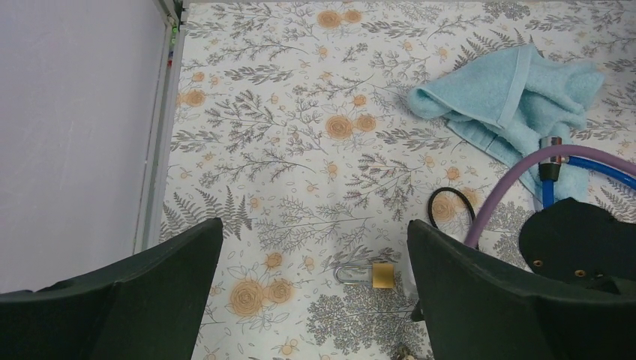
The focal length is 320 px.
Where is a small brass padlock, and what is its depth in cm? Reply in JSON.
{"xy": [382, 280], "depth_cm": 39.5}
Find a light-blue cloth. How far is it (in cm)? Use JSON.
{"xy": [515, 97], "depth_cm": 43.7}
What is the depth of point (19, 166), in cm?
26.6
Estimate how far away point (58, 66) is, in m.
0.31
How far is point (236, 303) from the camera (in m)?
0.40
